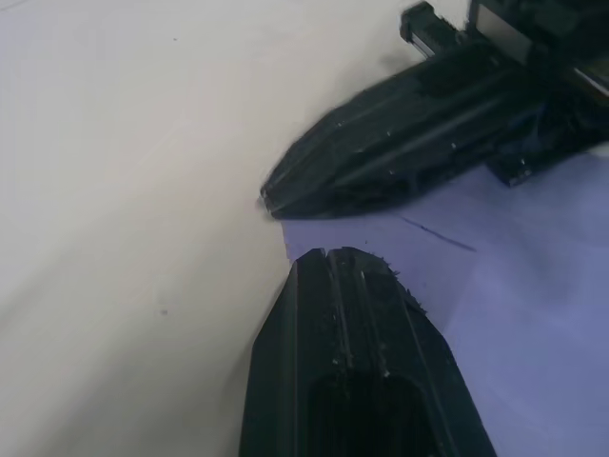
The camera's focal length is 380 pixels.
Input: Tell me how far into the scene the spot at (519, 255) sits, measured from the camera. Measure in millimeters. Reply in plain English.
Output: Looks like 100 mm.
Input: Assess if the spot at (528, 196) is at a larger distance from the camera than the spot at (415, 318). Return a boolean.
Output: true
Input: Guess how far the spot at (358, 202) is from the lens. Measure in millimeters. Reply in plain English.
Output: Depth: 101 mm.
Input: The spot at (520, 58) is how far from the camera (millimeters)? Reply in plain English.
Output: The depth is 94 mm.
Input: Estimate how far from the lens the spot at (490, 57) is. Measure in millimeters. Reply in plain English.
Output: I'd say 97 mm.
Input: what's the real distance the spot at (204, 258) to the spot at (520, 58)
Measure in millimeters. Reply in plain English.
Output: Roughly 98 mm.
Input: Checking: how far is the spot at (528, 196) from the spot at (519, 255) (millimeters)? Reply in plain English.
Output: roughly 20 mm
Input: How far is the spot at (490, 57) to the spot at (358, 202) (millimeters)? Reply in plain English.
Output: They're about 51 mm apart.
